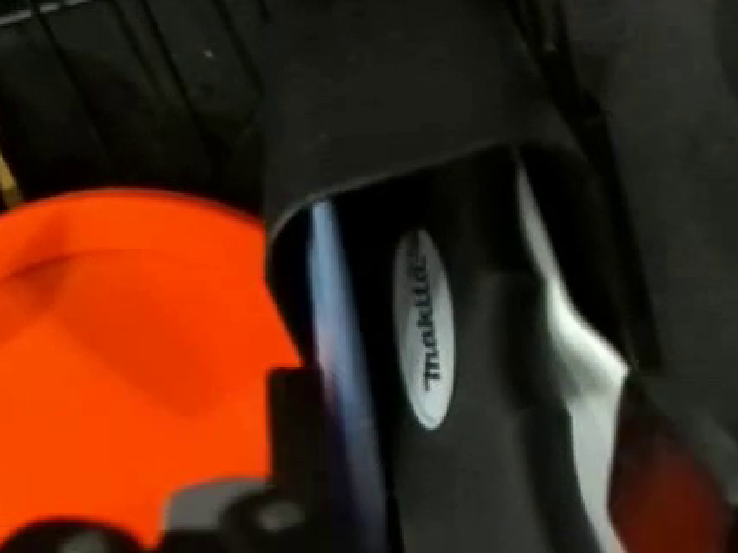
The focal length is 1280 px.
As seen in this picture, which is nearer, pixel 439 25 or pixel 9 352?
pixel 439 25

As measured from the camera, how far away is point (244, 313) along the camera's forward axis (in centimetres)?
34.9

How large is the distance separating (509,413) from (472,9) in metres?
0.074

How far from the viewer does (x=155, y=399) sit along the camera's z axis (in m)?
0.363

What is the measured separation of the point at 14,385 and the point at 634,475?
23.7cm

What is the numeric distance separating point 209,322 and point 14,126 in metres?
0.079

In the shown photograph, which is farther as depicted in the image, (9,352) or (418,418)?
(9,352)

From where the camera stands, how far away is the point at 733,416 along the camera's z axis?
0.439 meters

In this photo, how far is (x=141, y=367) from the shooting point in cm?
35.9

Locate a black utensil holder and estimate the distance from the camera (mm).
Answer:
(416, 66), 226 mm

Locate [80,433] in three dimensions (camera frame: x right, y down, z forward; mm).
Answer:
(-85, 46, 367)

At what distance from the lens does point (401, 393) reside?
0.245m

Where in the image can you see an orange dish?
(75, 371)

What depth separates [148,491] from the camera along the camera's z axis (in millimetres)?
375

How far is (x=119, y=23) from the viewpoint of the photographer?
334mm

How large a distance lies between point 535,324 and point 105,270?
0.492 feet

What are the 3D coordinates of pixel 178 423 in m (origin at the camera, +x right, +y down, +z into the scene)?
(-0.056, 0.043, 0.366)

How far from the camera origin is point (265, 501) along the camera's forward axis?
0.126 meters

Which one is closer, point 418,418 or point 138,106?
point 418,418
